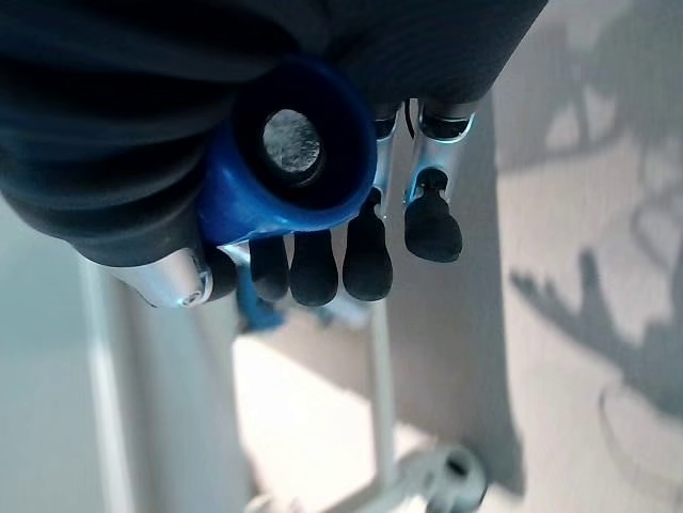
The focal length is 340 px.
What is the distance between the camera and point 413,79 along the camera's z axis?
0.268ft

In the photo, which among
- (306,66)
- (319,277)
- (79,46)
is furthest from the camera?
(319,277)

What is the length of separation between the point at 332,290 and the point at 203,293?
46 mm

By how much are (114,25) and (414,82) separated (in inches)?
2.69

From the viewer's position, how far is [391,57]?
0.237 ft

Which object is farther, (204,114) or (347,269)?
(347,269)

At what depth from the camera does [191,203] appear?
0.066 metres

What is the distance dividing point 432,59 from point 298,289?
0.258 ft

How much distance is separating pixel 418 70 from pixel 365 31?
20mm

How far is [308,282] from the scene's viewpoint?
121mm

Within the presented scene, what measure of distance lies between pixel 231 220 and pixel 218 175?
0.013 m

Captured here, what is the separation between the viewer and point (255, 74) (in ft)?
0.164

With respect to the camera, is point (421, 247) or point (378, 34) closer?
point (378, 34)

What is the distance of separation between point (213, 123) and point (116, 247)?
0.112 ft

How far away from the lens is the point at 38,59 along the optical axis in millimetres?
37

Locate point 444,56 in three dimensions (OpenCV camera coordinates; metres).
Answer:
(0.026, -0.048, 0.075)

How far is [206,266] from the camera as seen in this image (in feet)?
0.310

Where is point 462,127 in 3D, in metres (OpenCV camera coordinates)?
(0.049, -0.052, 0.120)

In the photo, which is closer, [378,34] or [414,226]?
[378,34]

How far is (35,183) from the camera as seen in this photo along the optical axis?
4.9cm

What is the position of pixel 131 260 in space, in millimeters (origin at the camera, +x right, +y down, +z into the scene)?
(-41, -3, 73)

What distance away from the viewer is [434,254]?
129mm

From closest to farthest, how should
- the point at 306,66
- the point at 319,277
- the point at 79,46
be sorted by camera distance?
the point at 79,46, the point at 306,66, the point at 319,277
